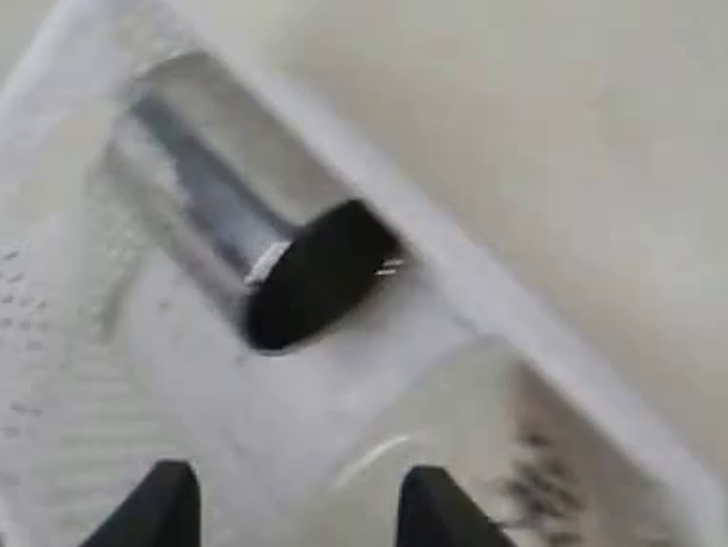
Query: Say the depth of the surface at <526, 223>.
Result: 28.3 centimeters.
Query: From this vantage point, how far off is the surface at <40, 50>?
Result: 27.9 centimeters.
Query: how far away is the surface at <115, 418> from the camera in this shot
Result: 33.0 centimeters.
